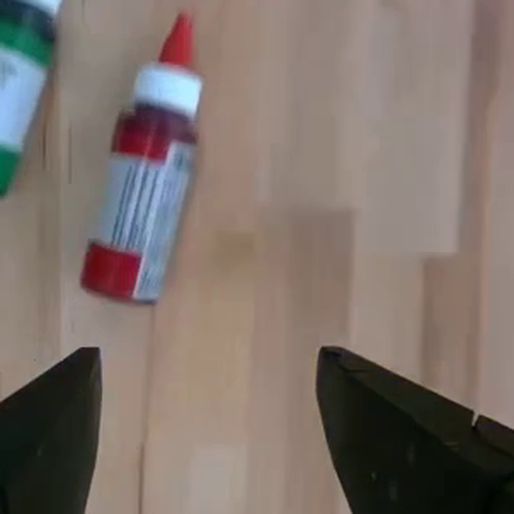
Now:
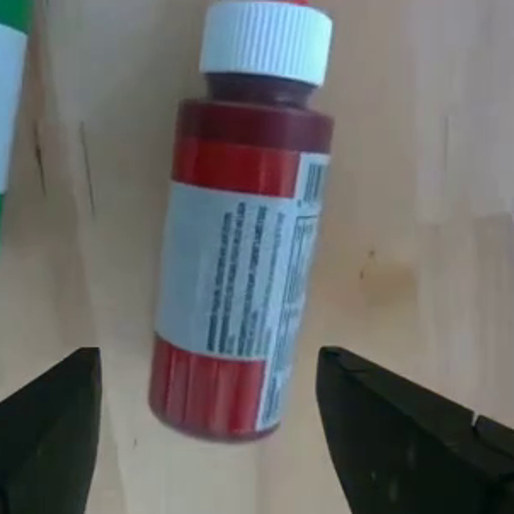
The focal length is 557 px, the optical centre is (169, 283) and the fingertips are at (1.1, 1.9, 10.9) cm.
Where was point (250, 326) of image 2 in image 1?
[134, 234]
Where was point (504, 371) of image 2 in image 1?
[305, 309]
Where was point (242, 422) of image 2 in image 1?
[124, 288]
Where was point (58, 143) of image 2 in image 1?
[57, 137]
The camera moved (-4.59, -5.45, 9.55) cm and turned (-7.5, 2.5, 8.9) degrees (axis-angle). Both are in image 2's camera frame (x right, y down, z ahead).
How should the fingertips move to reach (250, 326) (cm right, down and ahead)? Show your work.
In image 1: (134, 234)
Lens distortion: small
Without the rotation = (134, 234) rotated by (7.5, -2.5, -8.9) degrees = (96, 167)
Shift in y = 167 - 326 = -159 px
Pixels from centre = 167 - 283 = -116 px
Depth = (focal length × move down - pixels from centre × move ahead) / shift = (557 × (-5.45) - (-116) × 9.55) / (-159) = (-3035.65 - (-1107.8)) / (-159) = -1927.85 / (-159) = 12.1 cm
Right of the camera = (x - centre x) × depth / focal length = (250 - 169) × 12.1 / 557 = 1.8 cm
Down from the camera = (y - centre y) × depth / focal length = (326 - 283) × 12.1 / 557 = 0.9 cm
Offset = (right, down, depth) - fingertips = (1.8, 0.9, 12.1) - (1.1, 1.9, 10.9) = (0.7, -1.0, 1.2) cm
Between the fingers? maybe
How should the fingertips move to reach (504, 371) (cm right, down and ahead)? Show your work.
In image 1: (305, 309)
Lens distortion: small
Without the rotation = (305, 309) rotated by (7.5, -2.5, -8.9) degrees = (277, 217)
Shift in x = 277 - 504 = -227 px
Pixels from centre = 277 - 169 = 108 px
Depth = (focal length × move right - pixels from centre × move ahead) / shift = (557 × (-4.59) - 108 × 9.55) / (-227) = (-2556.63 - 1031.4) / (-227) = -3588.03 / (-227) = 15.8 cm
Right of the camera = (x - centre x) × depth / focal length = (504 - 169) × 15.8 / 557 = 9.5 cm
Down from the camera = (y - centre y) × depth / focal length = (371 - 283) × 15.8 / 557 = 2.5 cm
Offset = (right, down, depth) - fingertips = (9.5, 2.5, 15.8) - (1.1, 1.9, 10.9) = (8.4, 0.6, 4.9) cm
Between the fingers? no
